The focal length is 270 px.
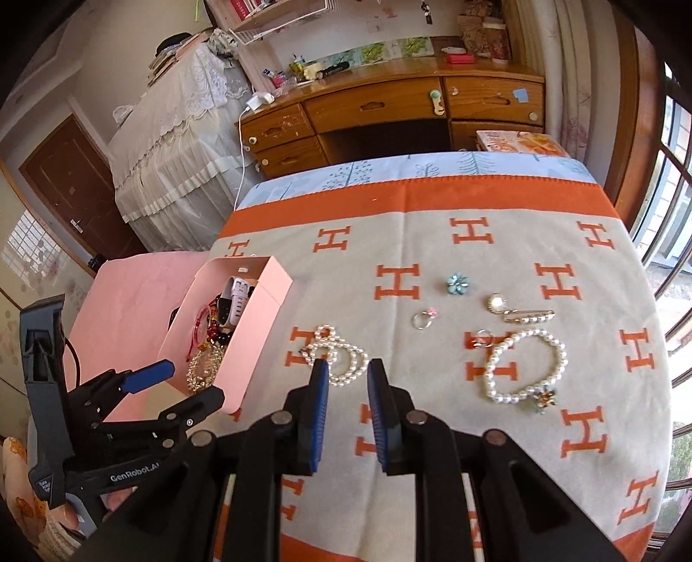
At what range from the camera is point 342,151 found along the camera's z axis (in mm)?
1014

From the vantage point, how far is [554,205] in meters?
0.250

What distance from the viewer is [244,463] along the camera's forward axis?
0.057 meters

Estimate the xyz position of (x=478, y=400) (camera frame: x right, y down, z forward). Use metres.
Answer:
(0.106, 0.082, 0.182)

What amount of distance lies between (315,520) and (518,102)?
1.034 metres

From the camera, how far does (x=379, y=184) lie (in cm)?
37.1

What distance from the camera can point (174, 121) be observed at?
897 millimetres

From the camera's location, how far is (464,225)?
280 mm

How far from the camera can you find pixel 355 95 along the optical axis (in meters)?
0.698

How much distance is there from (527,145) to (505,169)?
1.139 feet

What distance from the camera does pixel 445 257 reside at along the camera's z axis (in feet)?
0.870

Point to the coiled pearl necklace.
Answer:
(342, 355)

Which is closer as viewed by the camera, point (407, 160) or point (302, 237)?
point (302, 237)

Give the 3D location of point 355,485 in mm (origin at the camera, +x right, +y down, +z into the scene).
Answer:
(7, 152, 175)

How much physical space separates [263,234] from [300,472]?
0.385m

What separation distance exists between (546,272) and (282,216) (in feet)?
1.247

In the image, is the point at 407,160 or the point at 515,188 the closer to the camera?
the point at 515,188

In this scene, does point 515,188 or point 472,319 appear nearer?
point 472,319
